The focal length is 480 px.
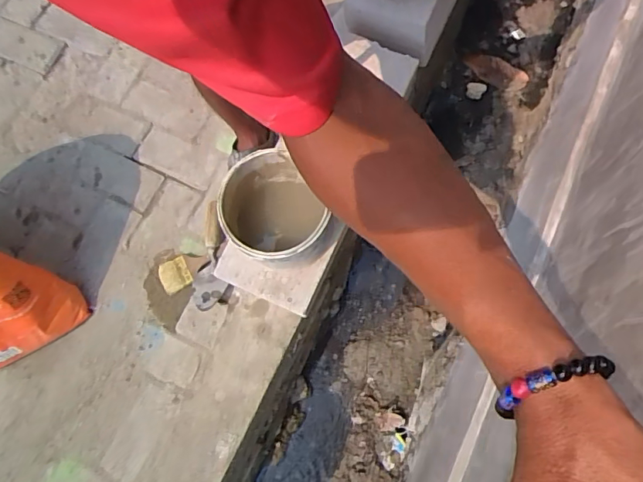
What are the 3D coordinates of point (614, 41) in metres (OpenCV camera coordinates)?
(0.515, -0.352, 0.848)

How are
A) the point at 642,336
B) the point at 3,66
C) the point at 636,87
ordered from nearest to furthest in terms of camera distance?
the point at 642,336 → the point at 636,87 → the point at 3,66

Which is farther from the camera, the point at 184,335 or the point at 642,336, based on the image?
the point at 184,335

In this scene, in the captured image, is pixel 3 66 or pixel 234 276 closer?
pixel 234 276

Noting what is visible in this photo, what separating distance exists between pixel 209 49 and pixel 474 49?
142.7cm

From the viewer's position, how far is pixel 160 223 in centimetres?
107.2

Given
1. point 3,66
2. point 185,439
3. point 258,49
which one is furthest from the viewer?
point 3,66

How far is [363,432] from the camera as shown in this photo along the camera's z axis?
1.24 meters

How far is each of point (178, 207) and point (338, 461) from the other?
2.441 ft

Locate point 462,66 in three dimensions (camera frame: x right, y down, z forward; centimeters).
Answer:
(42.9, -53.1, 146.8)

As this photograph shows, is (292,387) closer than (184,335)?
No

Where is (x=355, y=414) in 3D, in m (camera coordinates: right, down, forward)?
(0.089, 0.449, 1.247)

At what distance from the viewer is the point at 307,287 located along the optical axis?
0.89 meters

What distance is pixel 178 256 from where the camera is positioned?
1048 mm

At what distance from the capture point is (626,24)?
0.85 meters

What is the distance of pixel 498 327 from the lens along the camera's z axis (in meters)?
0.24

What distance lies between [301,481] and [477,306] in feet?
3.71

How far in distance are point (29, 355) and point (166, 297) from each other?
0.29 m

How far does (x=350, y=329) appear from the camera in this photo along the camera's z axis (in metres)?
1.31

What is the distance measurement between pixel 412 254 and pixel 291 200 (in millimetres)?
591

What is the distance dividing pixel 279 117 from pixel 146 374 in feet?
2.73

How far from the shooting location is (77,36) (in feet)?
3.85

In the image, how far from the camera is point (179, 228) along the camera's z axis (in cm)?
107.6
